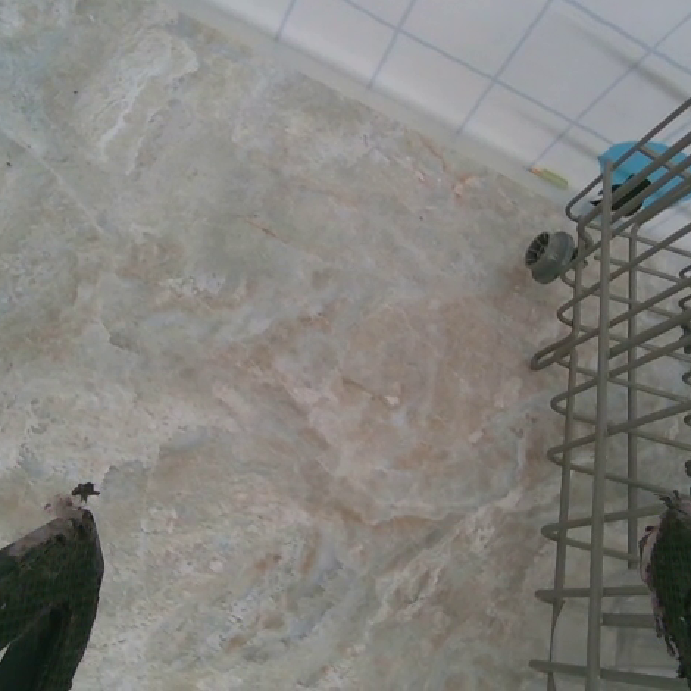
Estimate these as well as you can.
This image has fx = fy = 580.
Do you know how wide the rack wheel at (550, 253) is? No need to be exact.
3 cm
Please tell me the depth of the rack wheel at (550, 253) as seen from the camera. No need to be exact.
37 cm
